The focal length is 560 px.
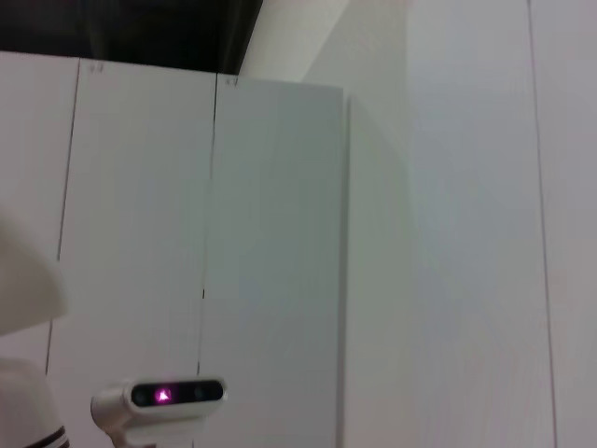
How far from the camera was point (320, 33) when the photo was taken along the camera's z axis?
1657mm

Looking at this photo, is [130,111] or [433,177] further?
[130,111]

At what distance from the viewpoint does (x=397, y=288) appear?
1.083 metres

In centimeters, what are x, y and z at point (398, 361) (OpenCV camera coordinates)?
(17.7, 25.6, 106.9)

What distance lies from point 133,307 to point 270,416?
40.8 centimetres

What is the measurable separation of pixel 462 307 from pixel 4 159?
1.077 m

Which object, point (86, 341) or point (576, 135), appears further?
point (86, 341)

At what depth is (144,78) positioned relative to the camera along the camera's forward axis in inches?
54.06

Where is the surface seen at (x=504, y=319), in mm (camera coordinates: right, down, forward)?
(271, 127, 772)

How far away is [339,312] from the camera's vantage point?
135.5cm

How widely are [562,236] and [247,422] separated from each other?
2.940 ft

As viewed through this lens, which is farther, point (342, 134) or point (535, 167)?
point (342, 134)

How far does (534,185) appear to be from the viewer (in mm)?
723

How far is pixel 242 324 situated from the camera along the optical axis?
1.338 metres

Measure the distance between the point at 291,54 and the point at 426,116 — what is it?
3.566 ft

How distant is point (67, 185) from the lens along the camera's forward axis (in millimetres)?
1334

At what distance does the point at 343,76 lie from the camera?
1.445 m
